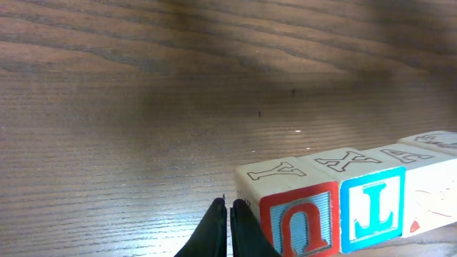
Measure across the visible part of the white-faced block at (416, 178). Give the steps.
Real span ≈ 3.6 cm
Opposite edges: (406, 145), (433, 228)
Apparent span = √((433 − 406)² + (228 − 145)²) = 87 px
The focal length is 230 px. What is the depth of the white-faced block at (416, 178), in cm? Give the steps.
Distance from the camera = focal length × real span / apparent span = 230 × 3.6 / 87 = 9.5 cm
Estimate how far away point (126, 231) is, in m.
0.164
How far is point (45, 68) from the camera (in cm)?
15.7
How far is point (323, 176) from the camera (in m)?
0.083
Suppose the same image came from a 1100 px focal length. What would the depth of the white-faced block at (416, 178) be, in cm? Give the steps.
Distance from the camera = focal length × real span / apparent span = 1100 × 3.6 / 87 = 45.5 cm
